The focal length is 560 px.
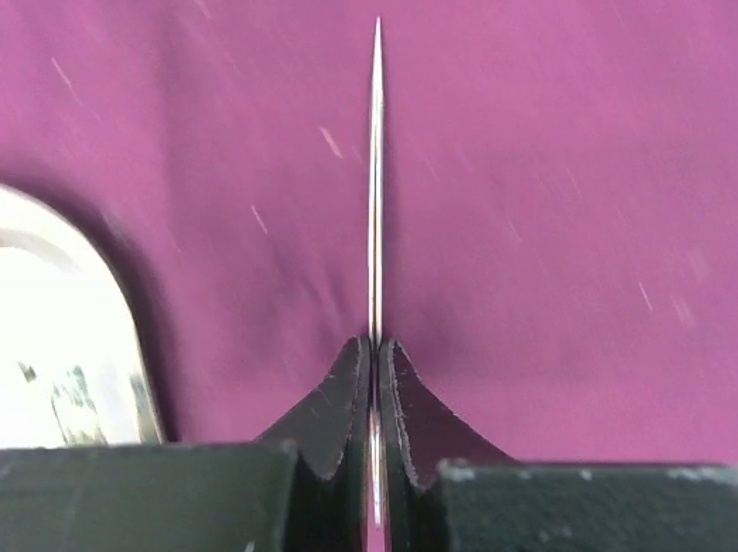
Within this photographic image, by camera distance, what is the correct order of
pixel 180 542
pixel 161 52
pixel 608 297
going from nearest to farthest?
pixel 180 542 → pixel 161 52 → pixel 608 297

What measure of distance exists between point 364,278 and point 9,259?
90 mm

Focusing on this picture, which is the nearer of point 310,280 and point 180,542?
point 180,542

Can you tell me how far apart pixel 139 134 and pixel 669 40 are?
0.405ft

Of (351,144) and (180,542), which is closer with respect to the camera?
(180,542)

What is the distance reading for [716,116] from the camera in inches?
5.11

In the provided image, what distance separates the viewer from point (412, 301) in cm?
14.6

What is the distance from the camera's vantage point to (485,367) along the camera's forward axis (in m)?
0.15

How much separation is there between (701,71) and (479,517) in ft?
0.44

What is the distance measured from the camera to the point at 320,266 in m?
0.14

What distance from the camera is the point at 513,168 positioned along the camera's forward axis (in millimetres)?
134

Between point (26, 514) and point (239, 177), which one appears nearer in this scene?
point (26, 514)

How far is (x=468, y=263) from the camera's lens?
143mm

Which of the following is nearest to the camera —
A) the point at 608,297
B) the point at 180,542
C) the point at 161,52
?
the point at 180,542

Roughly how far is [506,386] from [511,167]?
62mm

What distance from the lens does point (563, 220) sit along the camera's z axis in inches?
5.46

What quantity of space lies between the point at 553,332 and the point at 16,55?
5.75 inches

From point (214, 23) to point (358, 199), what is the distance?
5.0 cm

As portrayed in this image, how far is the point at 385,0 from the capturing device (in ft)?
0.40

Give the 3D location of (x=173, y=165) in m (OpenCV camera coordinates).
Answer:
(-0.047, -0.026, 0.133)

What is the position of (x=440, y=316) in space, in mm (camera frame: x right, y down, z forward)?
(19, 11, 148)

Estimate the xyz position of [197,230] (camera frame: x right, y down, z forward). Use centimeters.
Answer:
(-4.3, -1.1, 13.9)

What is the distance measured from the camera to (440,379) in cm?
15.5
